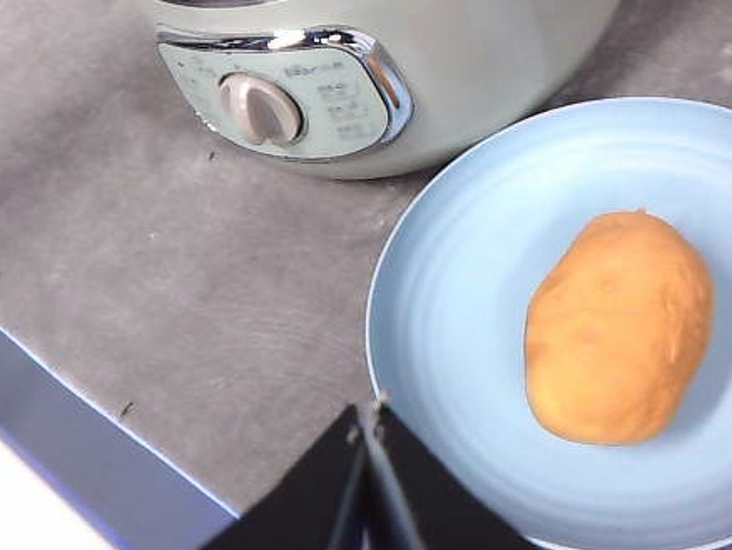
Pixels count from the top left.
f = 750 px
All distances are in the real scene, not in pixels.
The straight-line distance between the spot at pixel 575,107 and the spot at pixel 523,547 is 29.6 cm.
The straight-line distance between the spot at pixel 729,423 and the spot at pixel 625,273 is 7.4 cm.
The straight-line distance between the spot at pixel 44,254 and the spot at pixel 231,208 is 13.1 cm.
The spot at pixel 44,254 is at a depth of 47.2 cm.
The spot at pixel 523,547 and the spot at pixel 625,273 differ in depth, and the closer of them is the spot at pixel 523,547.
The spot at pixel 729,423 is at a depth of 28.2 cm.
